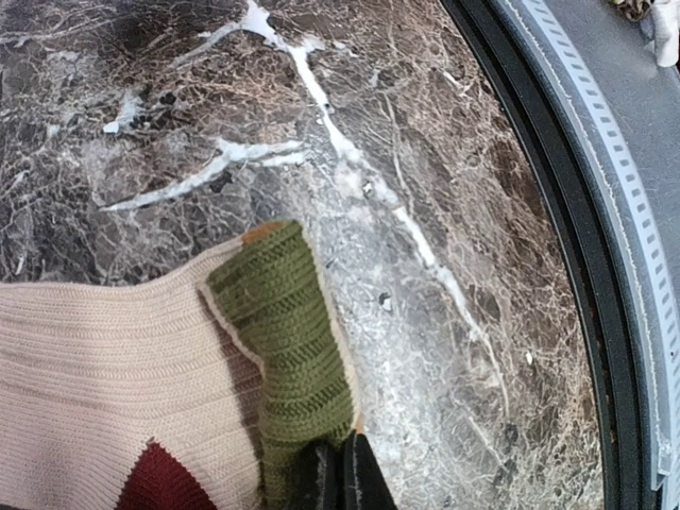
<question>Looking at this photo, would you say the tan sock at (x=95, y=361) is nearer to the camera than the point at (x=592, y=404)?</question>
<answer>yep</answer>
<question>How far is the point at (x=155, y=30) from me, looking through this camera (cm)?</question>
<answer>11.9 centimeters</answer>
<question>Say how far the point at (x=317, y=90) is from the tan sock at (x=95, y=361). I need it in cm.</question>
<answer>12.2 centimeters</answer>
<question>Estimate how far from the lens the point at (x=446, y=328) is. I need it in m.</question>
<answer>0.126 meters</answer>
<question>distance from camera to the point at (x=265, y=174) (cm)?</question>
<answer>11.9 centimeters</answer>
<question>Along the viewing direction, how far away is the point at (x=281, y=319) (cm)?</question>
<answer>7.9 centimeters</answer>
